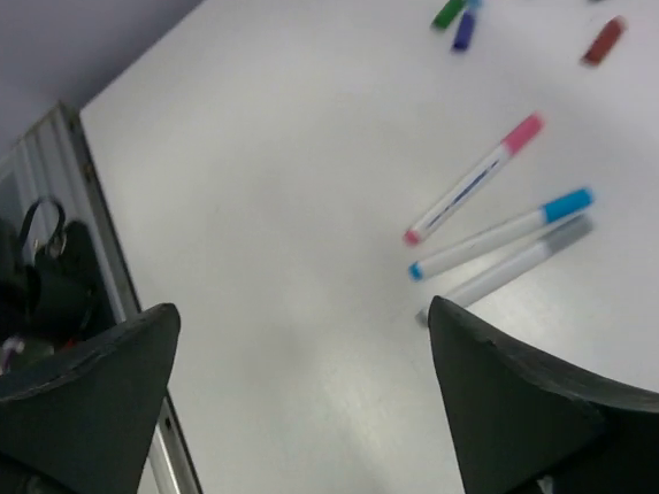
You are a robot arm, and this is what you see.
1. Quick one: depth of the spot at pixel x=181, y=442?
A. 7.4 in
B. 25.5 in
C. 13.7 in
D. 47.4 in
C. 13.7 in
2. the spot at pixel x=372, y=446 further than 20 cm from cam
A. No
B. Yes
B. Yes
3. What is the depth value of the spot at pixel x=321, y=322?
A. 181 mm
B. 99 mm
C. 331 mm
C. 331 mm
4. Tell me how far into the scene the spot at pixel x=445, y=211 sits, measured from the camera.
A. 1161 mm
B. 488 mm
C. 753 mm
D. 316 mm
D. 316 mm
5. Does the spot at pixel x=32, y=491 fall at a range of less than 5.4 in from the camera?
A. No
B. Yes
B. Yes
